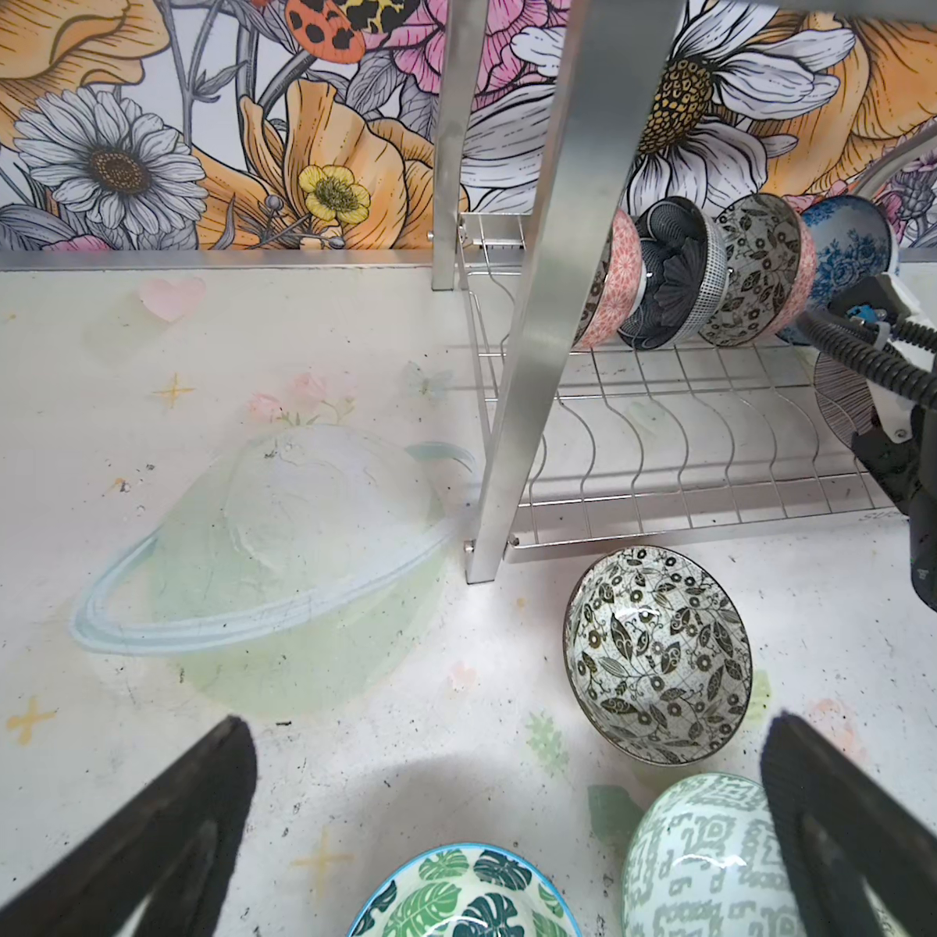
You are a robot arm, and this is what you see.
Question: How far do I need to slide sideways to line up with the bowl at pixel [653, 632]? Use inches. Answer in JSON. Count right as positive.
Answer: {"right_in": 4.0}

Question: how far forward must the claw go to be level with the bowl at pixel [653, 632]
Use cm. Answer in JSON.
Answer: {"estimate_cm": 21.2}

